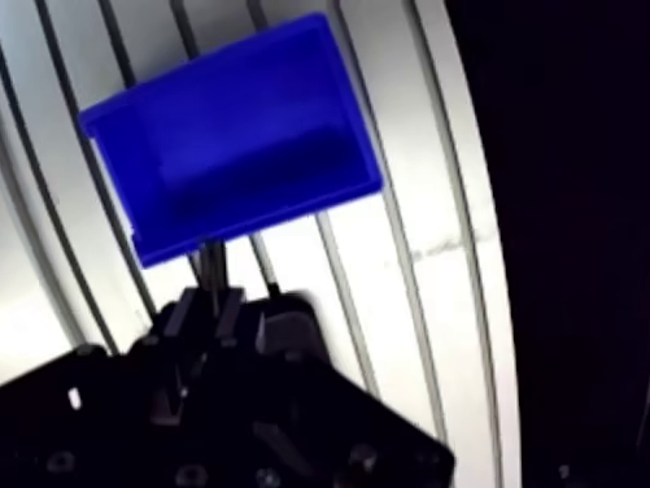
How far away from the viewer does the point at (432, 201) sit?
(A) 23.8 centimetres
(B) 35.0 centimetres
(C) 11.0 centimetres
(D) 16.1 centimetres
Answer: B
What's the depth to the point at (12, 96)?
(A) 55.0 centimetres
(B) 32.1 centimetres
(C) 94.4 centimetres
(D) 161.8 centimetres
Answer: B
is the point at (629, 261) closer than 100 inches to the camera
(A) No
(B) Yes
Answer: B
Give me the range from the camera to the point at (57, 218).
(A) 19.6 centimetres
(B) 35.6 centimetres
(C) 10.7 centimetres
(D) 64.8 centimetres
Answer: B
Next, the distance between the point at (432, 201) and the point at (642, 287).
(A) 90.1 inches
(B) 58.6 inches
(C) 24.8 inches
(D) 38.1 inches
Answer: B
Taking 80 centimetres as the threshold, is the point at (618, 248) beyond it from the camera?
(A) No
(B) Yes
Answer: B
